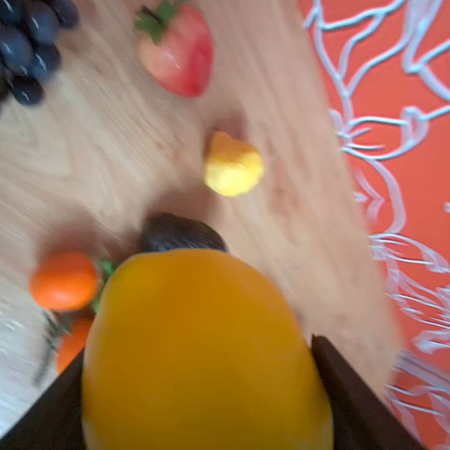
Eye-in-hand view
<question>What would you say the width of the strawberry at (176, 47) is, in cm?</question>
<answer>Something like 5.9 centimetres.</answer>
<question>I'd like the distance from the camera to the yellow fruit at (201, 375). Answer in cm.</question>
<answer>Around 6.2 centimetres.</answer>
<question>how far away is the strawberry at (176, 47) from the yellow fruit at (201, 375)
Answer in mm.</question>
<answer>I get 201 millimetres.</answer>
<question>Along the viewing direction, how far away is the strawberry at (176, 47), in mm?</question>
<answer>It's about 207 millimetres away.</answer>
